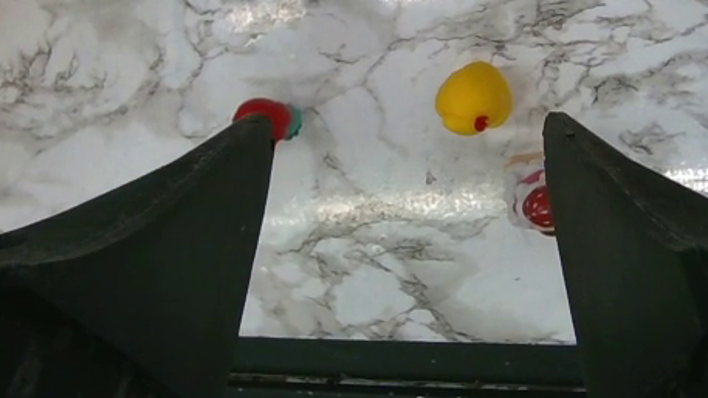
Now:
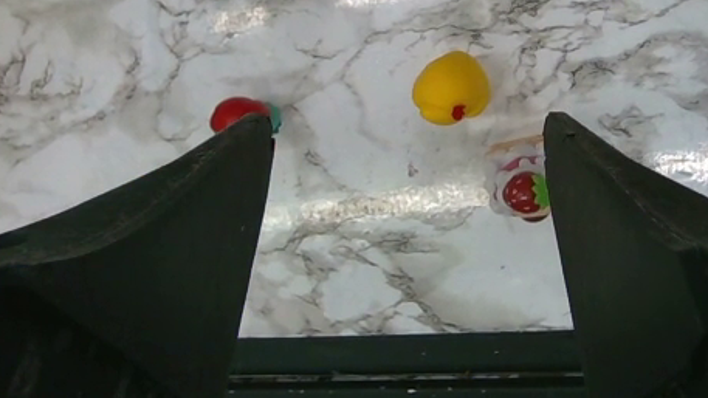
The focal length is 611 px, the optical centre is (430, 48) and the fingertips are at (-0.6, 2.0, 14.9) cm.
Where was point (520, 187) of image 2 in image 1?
[541, 200]
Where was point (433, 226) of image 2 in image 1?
[448, 235]
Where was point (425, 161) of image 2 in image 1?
[443, 170]
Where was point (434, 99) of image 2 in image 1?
[456, 109]
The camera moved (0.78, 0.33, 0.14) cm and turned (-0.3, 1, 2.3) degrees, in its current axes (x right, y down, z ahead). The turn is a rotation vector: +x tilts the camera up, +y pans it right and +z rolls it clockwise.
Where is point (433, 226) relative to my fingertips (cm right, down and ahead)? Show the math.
Same point in image 1: (448, 235)
Lens distortion: small
Without the rotation = (448, 235) rotated by (0.3, -1, -2.3) degrees = (445, 231)
Disparity in x = 445 - 433 = 12 px
Pixels from centre = 445 - 430 = 15 px
Depth = (focal length · move right - pixels from centre · move ahead) / disparity = (611 · 0.78 - 15 · 0.14) / 12 = (476.58 - 2.1) / 12 = 474.48 / 12 = 39.5 cm
Right of the camera = (x - centre x) · depth / focal length = (433 - 430) · 39.5 / 611 = 0.2 cm
Down from the camera = (y - centre y) · depth / focal length = (226 - 48) · 39.5 / 611 = 11.5 cm
Offset = (right, down, depth) - fingertips = (0.2, 11.5, 39.5) - (-0.6, 2.0, 14.9) = (0.8, 9.5, 24.6) cm
Between the fingers? no
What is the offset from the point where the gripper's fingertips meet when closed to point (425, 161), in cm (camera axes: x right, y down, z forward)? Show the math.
Same point in image 1: (443, 170)
Lens distortion: small
Without the rotation = (443, 170) rotated by (0.3, -1, -2.3) degrees = (437, 166)
Disparity in x = 437 - 425 = 12 px
Pixels from centre = 437 - 430 = 7 px
Depth = (focal length · move right - pixels from centre · move ahead) / disparity = (611 · 0.78 - 7 · 0.14) / 12 = (476.58 - 0.98) / 12 = 475.6 / 12 = 39.6 cm
Right of the camera = (x - centre x) · depth / focal length = (425 - 430) · 39.6 / 611 = -0.3 cm
Down from the camera = (y - centre y) · depth / focal length = (161 - 48) · 39.6 / 611 = 7.3 cm
Offset = (right, down, depth) - fingertips = (-0.3, 7.3, 39.6) - (-0.6, 2.0, 14.9) = (0.3, 5.3, 24.7) cm
Between the fingers? no
